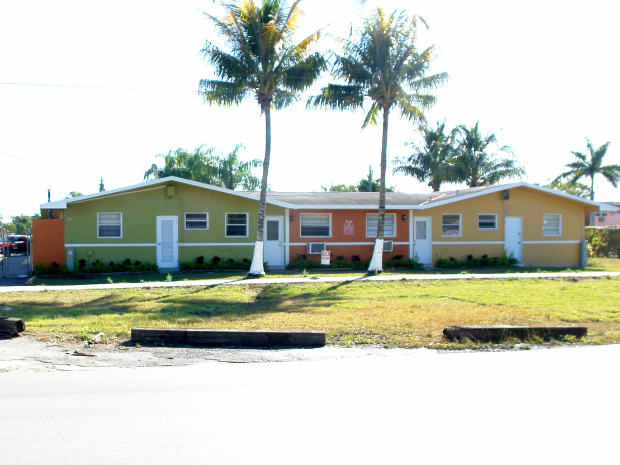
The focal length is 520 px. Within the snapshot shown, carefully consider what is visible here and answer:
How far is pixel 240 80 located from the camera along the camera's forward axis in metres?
18.2

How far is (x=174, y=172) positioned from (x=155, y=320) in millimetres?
32030

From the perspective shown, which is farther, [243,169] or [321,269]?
[243,169]

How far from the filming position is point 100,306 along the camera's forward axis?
12.0 meters

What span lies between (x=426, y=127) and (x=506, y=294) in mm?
10353

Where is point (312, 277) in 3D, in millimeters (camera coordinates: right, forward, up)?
(98, 18564, -1603)

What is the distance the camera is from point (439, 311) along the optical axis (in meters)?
11.3

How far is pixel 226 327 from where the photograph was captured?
9.39m

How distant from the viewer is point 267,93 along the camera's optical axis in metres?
18.6

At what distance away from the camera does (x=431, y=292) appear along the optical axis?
1467 cm

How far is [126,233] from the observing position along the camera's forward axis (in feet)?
68.2

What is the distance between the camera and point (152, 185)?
2081 centimetres

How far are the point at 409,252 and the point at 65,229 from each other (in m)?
14.5

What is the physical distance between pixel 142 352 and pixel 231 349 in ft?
4.38

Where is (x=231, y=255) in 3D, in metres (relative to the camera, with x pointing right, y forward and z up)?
(-3.28, 21.69, -0.97)

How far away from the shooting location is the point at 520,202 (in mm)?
24289

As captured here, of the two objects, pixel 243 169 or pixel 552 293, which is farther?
pixel 243 169

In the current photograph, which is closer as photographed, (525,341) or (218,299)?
(525,341)

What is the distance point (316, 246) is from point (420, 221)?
5173mm

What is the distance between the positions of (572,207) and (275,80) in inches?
619

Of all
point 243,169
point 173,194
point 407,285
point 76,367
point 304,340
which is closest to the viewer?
point 76,367

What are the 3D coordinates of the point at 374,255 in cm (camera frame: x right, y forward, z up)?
(253, 2036, -88)

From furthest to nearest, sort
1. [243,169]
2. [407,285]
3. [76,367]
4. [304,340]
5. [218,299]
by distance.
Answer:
1. [243,169]
2. [407,285]
3. [218,299]
4. [304,340]
5. [76,367]
